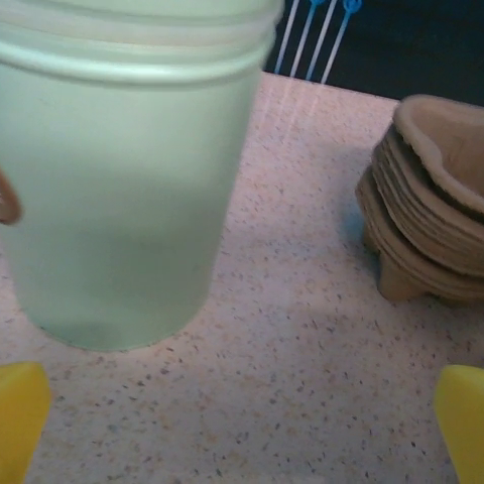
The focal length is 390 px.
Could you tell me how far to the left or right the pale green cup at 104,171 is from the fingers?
3.9 centimeters left
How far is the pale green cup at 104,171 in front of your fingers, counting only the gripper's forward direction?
4.0 centimeters
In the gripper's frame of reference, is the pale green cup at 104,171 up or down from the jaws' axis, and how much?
4.0 centimeters up
